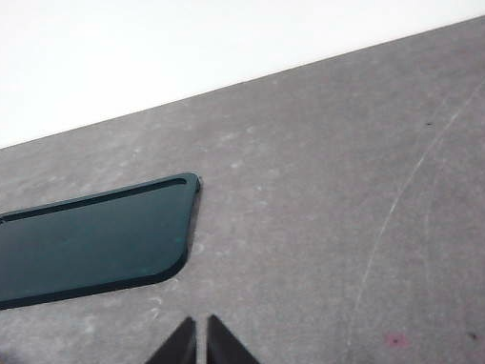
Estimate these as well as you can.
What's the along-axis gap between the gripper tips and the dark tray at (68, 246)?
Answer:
approx. 10.8 inches
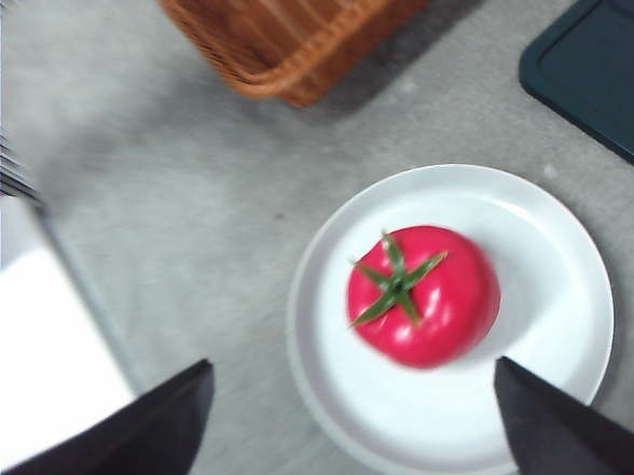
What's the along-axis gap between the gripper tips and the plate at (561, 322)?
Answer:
approx. 5.4 inches
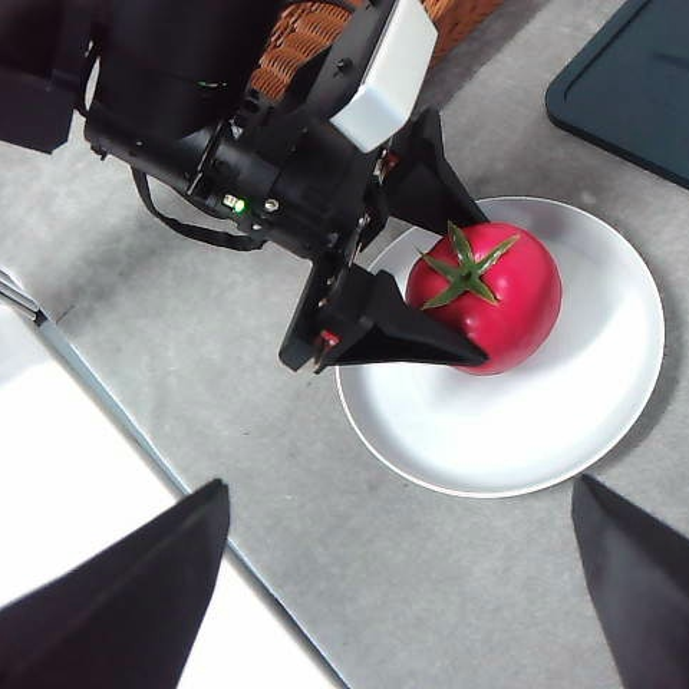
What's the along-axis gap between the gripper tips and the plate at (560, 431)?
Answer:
approx. 7.8 inches
